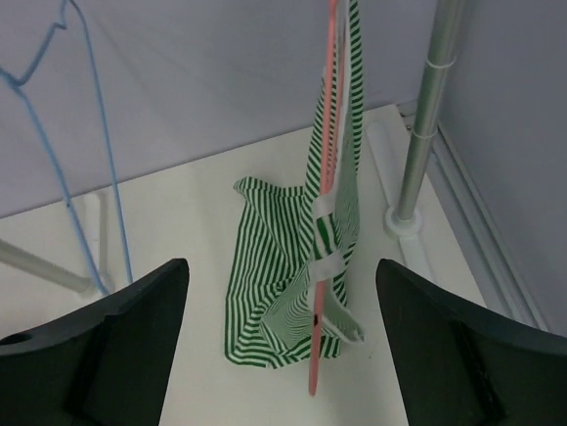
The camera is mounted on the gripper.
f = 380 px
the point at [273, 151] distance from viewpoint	27.8 in
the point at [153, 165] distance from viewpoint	28.1 in
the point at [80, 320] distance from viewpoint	3.5 in
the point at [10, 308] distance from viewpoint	25.9 in
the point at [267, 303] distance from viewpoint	22.0 in
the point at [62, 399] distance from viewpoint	2.6 in
